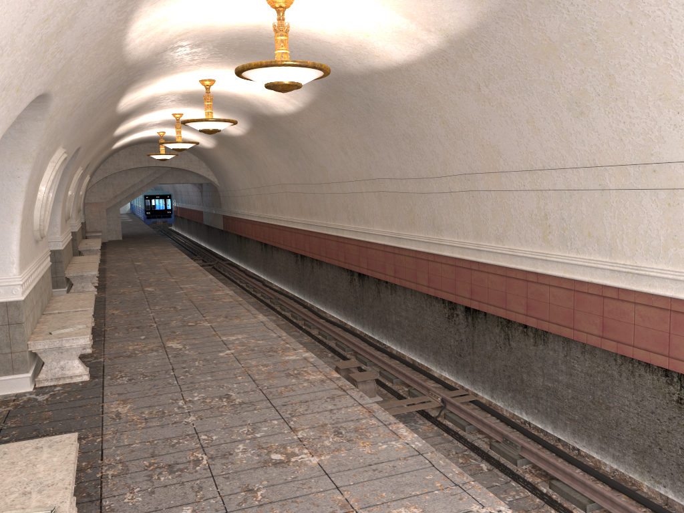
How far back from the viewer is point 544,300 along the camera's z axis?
22.8ft

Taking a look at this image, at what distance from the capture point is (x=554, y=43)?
207 inches

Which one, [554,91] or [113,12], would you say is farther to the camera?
[554,91]

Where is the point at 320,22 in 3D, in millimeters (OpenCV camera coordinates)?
(-253, -2727, 6898)

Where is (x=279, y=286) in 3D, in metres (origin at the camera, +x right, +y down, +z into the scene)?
(-1.91, 0.93, 18.14)

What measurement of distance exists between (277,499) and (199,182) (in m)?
24.6

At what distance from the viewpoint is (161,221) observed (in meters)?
46.7

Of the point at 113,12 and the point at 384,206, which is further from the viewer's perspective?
the point at 384,206

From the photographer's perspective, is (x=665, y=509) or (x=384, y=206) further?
(x=384, y=206)

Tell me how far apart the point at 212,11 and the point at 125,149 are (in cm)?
1890

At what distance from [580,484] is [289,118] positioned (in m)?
8.74

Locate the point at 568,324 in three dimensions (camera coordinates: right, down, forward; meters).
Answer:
(2.53, 0.76, 6.61)

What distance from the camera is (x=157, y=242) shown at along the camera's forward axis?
24.3 m

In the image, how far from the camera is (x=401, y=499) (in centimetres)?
387

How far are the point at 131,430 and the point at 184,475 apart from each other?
108 cm

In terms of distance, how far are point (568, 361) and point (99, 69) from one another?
235 inches

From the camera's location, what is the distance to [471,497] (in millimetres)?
3875

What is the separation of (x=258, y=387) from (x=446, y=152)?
4.13 meters

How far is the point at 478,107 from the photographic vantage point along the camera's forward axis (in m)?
6.91

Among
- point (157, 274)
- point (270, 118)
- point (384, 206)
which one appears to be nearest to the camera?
point (384, 206)

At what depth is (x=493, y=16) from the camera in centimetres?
544

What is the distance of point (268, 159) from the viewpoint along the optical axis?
635 inches

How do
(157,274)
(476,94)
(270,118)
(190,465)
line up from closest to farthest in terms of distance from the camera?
1. (190,465)
2. (476,94)
3. (270,118)
4. (157,274)
